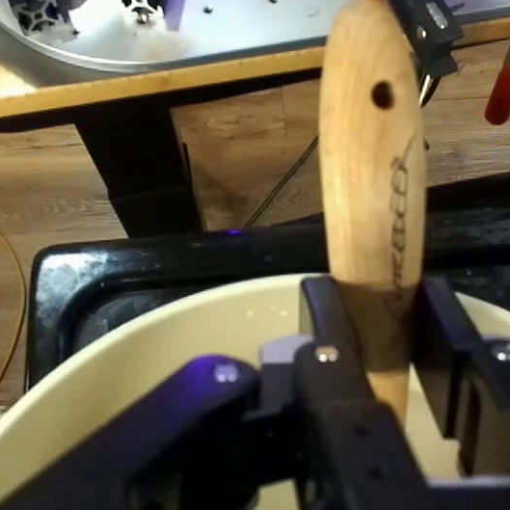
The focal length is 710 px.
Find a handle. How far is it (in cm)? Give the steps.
Pixel: (370, 125)
Opposite edges: (324, 213), (423, 207)
Span in the image = √((423 - 324)² + (213 - 207)²) = 99 px
Actual span ≈ 2.2 cm
Distance from the camera = focal length · actual span / span in the image = 710 · 2.2 / 99 = 15.8 cm
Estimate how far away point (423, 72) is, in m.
0.41
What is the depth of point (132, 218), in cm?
69.6
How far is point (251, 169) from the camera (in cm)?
141.9
